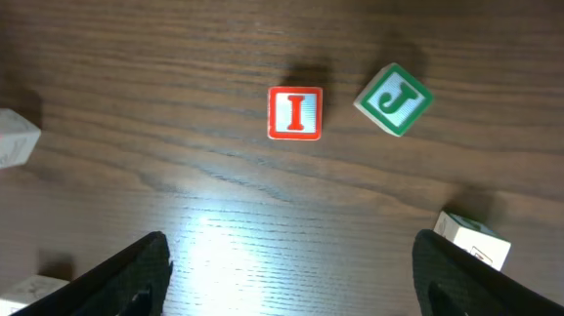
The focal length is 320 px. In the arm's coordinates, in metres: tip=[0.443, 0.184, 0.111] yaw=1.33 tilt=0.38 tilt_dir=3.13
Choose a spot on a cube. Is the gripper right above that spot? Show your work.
Cube: pixel (8, 135)
Where the gripper would land: (303, 179)
Gap right in the picture ~ -0.190 m
Gap up in the picture ~ 0.031 m
Picture right, in the arm's axes = (cos(yaw), sin(yaw)) = (cos(1.33), sin(1.33)) = (0.238, 0.971)
Picture up, in the arm's axes = (-sin(yaw), cos(yaw)) = (-0.971, 0.238)
Move = gap right * picture right + gap up * picture up = -0.190 * (0.238, 0.971) + 0.031 * (-0.971, 0.238) = (-0.075, -0.177) m
New position = tip + move = (0.443, 0.184) + (-0.075, -0.177) = (0.368, 0.007) m
Distance to move = sqrt((-0.075)**2 + (-0.177)**2) = 0.192 m
Lined up (within 0.02 m)? 0.192 >= 0.02, so no
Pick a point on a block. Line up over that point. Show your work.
Block: pixel (394, 99)
Where the gripper would land: (303, 179)
Gap right in the picture ~ 0.051 m
Gap up in the picture ~ 0.051 m
Picture right, in the arm's axes = (cos(yaw), sin(yaw)) = (cos(1.33), sin(1.33)) = (0.238, 0.971)
Picture up, in the arm's axes = (-sin(yaw), cos(yaw)) = (-0.971, 0.238)
Move = gap right * picture right + gap up * picture up = 0.051 * (0.238, 0.971) + 0.051 * (-0.971, 0.238) = (-0.037, 0.062) m
New position = tip + move = (0.443, 0.184) + (-0.037, 0.062) = (0.406, 0.246) m
Distance to move = sqrt((-0.037)**2 + 0.062**2) = 0.072 m
Lined up before moving (within 0.02 m)? 0.072 >= 0.02, so no
